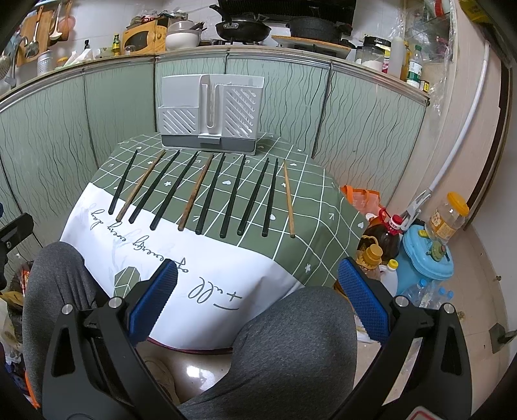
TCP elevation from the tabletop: 8.9 cm
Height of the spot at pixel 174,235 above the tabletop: 0.0 cm
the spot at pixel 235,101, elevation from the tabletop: 12.3 cm
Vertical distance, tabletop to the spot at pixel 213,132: 4.5 cm
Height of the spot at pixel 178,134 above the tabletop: 3.9 cm
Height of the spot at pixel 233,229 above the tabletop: 0.0 cm
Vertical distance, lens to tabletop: 19.8 cm
